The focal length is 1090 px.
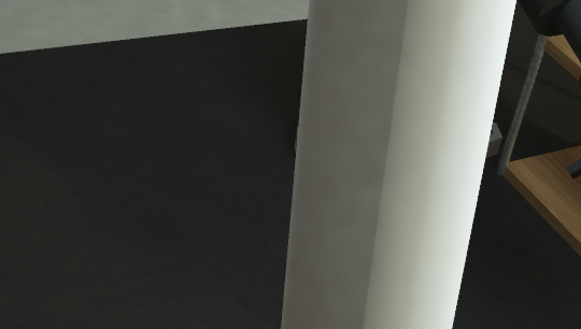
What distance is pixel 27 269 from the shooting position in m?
0.84

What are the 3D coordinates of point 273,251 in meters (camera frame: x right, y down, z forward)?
(-0.013, 0.071, 0.890)

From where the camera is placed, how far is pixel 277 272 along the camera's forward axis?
34.26 inches

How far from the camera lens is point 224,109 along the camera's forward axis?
1.04m

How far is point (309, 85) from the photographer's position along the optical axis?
1.111ft

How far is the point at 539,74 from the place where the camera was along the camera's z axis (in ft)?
3.83

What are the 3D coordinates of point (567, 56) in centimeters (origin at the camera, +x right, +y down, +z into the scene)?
(23.2, -9.1, 90.1)

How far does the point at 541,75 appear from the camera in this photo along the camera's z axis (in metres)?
1.17

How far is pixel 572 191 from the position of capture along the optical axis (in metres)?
0.99

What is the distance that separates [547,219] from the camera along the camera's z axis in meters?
0.97

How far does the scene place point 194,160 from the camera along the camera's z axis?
96.9 centimetres
